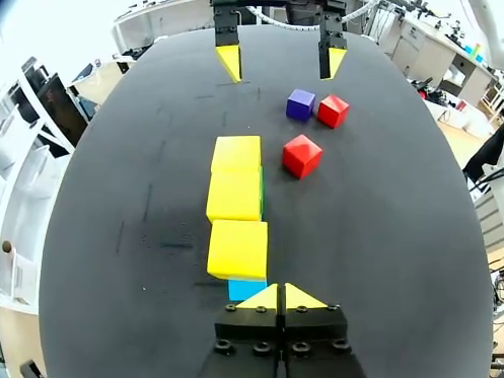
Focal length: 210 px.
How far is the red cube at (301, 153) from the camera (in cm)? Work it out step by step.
Physical size ≈ 4.1 cm
Edge pixels: (287, 169), (313, 142)
Size in pixels = √((313 - 287)² + (169 - 142)²) = 37 px
Depth = focal length · physical size / size in pixels = 210 · 4.1 / 37 = 23.3 cm
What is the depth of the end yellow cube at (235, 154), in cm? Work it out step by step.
Physical size ≈ 3.2 cm
Edge pixels: (213, 154), (260, 154)
Size in pixels = 260 - 213 = 47 px
Depth = focal length · physical size / size in pixels = 210 · 3.2 / 47 = 14.3 cm
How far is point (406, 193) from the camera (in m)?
0.238
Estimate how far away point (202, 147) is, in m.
0.249
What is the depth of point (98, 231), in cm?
19.2
